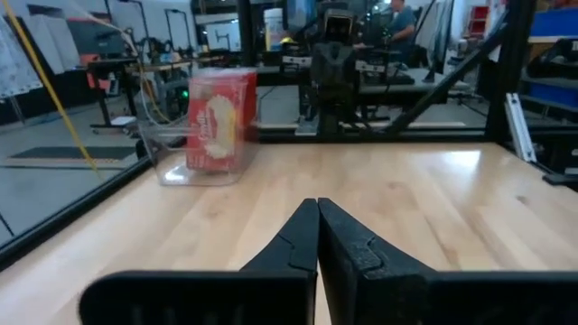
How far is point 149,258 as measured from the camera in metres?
0.332

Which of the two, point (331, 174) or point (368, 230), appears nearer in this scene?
point (368, 230)

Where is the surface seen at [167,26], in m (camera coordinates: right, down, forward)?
(-2.061, -2.308, 4.831)

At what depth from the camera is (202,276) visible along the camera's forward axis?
0.116 ft

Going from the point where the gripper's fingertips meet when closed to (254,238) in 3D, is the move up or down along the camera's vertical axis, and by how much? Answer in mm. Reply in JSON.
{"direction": "down", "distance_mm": 71}

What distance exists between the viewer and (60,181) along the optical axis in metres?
2.665

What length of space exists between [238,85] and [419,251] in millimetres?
405

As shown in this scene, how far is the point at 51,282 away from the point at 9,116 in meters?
6.300

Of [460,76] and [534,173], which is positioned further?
[460,76]

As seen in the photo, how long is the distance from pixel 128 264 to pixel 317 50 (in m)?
0.400

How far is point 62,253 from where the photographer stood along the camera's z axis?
34.8cm

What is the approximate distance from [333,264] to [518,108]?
0.678 metres

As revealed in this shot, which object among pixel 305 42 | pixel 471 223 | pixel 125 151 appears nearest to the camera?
pixel 471 223

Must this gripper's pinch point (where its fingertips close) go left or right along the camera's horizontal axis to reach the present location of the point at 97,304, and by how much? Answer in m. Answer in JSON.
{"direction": "left", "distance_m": 0.034}

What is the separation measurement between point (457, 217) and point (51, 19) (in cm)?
615.9

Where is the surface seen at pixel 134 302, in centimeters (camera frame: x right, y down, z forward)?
(-1.9, 1.7, 3.6)

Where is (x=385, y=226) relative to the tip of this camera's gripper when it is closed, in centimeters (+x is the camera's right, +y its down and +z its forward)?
(10.8, 5.8, 25.8)

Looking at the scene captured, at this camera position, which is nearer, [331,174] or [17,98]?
[331,174]

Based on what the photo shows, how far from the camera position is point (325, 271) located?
0.302 feet

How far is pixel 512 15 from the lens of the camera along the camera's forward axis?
54.8 cm

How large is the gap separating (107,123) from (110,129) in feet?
0.390

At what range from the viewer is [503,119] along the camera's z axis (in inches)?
23.90

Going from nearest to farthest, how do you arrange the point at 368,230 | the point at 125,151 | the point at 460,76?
the point at 368,230 < the point at 460,76 < the point at 125,151

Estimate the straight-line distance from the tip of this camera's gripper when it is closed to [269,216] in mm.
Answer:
302

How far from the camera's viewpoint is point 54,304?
0.899ft

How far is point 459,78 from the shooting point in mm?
596

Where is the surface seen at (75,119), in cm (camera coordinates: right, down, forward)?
(-367.5, -77.7, 492.7)
